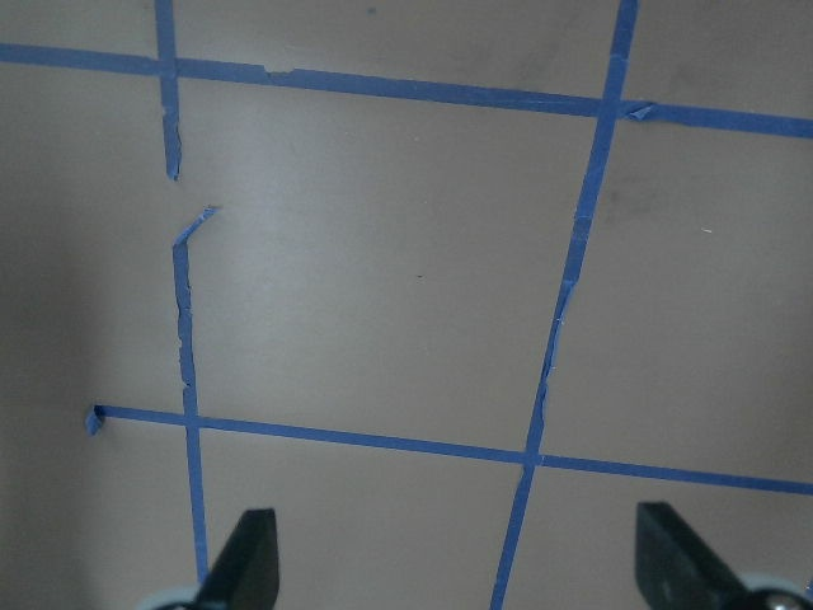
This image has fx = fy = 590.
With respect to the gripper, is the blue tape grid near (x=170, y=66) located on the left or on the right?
Left.
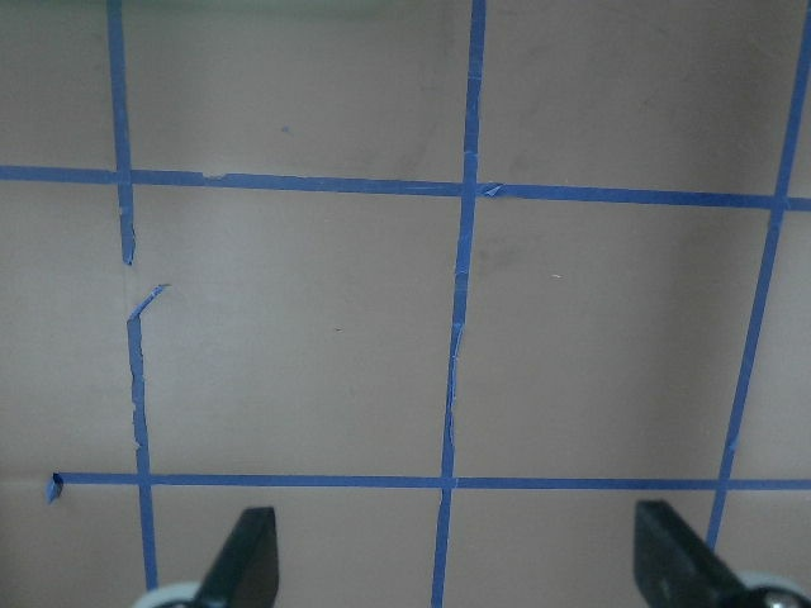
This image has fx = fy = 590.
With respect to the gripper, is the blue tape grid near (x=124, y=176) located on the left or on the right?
Left.
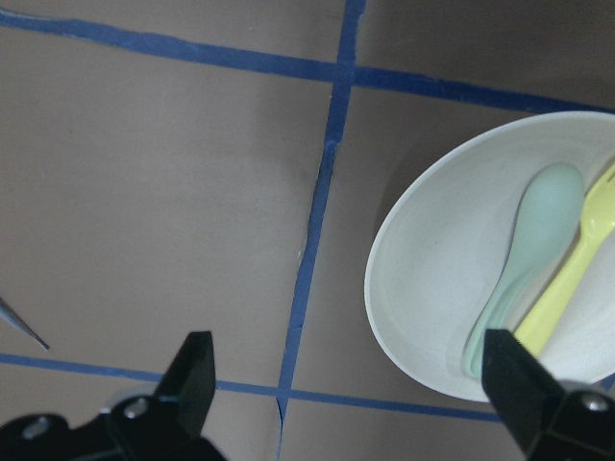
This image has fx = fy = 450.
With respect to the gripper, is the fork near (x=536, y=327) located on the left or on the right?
Right.
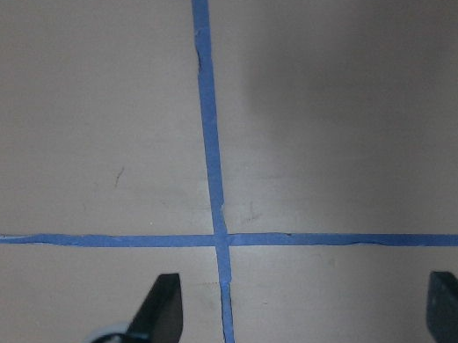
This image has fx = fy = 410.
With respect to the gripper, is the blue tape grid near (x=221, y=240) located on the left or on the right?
Left.
